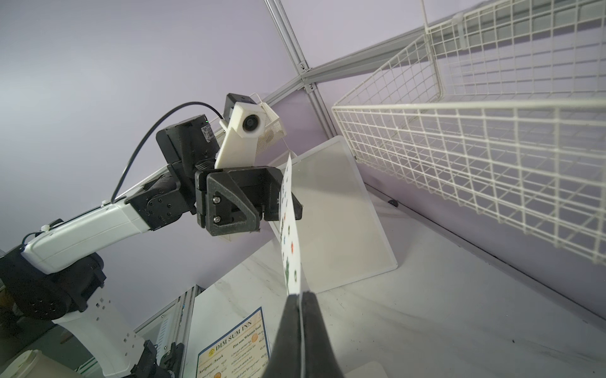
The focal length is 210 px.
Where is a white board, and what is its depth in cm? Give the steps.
Position in the image: (346, 248)
Endpoints: (303, 153), (355, 281)
Apparent span = sqrt((355 - 303)**2 + (281 - 153)**2) = 138 px
True span ~ 30.6 cm
Depth = focal length * true span / apparent span = 210 * 30.6 / 138 = 46.6 cm
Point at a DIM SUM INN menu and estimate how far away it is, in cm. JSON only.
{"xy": [236, 357], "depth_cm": 51.0}
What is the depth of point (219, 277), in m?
0.841
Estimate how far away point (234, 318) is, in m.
0.604
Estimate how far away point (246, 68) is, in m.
0.645
